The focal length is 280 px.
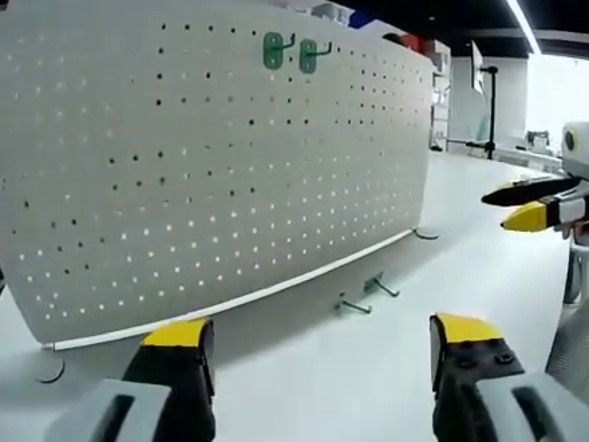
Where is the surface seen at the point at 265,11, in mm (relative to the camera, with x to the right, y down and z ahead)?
(-39, -235, 256)

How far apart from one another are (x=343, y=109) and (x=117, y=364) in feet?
1.43

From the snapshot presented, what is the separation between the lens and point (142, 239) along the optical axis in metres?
0.27

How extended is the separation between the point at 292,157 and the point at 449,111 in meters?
5.07

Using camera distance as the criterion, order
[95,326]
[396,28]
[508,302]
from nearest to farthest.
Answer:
[95,326]
[508,302]
[396,28]

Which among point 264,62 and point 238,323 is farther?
point 238,323

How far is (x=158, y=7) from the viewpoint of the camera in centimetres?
19.4

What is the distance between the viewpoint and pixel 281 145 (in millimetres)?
332

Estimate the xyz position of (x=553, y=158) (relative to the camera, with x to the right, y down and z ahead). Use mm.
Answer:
(3000, -628, 2202)

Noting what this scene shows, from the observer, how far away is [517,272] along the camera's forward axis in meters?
0.39

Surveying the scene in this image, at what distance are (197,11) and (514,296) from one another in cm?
56.5

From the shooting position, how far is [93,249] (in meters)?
0.24

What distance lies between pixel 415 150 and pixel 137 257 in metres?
0.50

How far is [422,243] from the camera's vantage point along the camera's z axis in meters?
0.53

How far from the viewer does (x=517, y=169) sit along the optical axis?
4.471 ft

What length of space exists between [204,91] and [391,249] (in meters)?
0.42

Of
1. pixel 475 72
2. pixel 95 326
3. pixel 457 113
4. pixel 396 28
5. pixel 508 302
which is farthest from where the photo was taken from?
pixel 457 113

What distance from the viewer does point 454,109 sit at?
429.2cm

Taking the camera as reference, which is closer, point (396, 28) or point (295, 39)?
point (295, 39)

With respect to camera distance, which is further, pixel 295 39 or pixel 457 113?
pixel 457 113

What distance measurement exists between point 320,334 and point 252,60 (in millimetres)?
321

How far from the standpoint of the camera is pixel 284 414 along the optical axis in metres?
0.21

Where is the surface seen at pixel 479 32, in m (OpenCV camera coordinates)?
(3.190, -3.203, 3.309)
